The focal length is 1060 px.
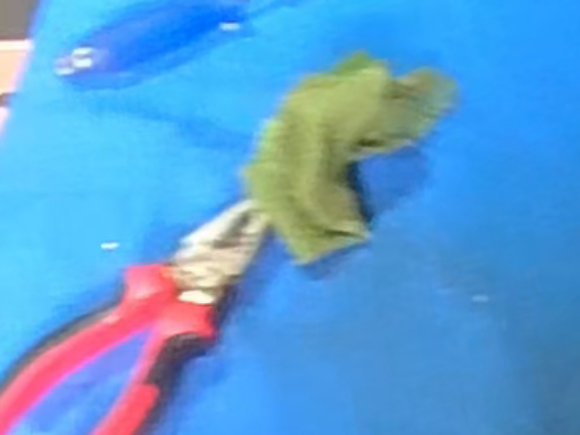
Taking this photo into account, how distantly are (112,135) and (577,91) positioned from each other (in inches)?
8.60

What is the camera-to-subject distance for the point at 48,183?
0.466m

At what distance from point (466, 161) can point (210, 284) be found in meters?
0.133

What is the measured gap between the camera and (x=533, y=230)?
0.456 m

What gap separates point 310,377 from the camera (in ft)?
1.349

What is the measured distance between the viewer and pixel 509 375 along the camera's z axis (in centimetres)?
41.5

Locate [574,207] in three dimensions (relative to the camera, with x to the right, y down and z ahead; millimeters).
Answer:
(127, -4, 466)

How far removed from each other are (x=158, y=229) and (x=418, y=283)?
0.371 feet

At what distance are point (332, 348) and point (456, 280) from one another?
0.062 meters

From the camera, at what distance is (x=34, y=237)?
450mm

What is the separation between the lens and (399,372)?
1.365 feet

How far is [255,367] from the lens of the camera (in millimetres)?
412

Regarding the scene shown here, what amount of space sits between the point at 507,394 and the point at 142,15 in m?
0.253

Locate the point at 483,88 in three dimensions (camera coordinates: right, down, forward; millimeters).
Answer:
(91, -60, 491)

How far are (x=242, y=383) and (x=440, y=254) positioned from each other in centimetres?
10.3

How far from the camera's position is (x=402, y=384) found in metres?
0.413

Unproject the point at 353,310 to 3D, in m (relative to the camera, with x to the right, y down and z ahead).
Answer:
(0.026, 0.038, 0.430)

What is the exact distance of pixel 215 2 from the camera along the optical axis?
1.726 ft
